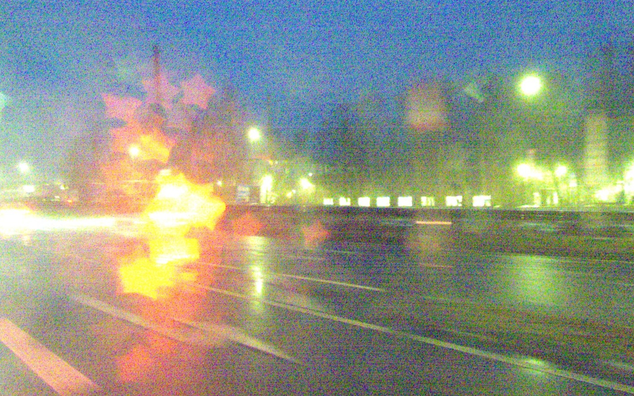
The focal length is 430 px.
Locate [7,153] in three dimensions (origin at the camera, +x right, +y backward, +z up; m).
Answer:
(-46.12, -66.27, 6.53)

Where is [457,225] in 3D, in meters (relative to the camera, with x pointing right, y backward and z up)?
(5.10, -15.57, -0.96)

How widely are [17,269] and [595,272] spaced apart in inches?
578

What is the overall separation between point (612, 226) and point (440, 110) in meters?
35.4

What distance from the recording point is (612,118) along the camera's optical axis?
145 ft

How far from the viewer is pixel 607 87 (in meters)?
42.6

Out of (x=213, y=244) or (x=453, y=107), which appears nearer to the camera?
(x=213, y=244)

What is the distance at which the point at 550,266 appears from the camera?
1110 centimetres

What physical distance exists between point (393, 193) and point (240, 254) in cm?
3938

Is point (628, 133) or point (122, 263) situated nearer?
point (122, 263)

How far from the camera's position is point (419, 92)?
5680 mm

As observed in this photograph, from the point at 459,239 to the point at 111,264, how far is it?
954cm

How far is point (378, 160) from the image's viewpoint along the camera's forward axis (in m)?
59.4

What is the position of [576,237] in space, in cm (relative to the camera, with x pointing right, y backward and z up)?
(717, -1173, -105)

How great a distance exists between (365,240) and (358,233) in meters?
1.07

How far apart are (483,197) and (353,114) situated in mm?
19693

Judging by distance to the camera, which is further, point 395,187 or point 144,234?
point 395,187

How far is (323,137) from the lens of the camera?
66.2 m

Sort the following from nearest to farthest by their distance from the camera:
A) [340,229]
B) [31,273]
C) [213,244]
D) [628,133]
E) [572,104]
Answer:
[31,273], [213,244], [340,229], [628,133], [572,104]

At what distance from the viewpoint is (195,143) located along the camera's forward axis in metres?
78.2

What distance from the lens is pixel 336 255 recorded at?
11594 millimetres

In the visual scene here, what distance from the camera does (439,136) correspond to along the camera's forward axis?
167 ft

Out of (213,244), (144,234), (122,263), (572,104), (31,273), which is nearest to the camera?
(31,273)
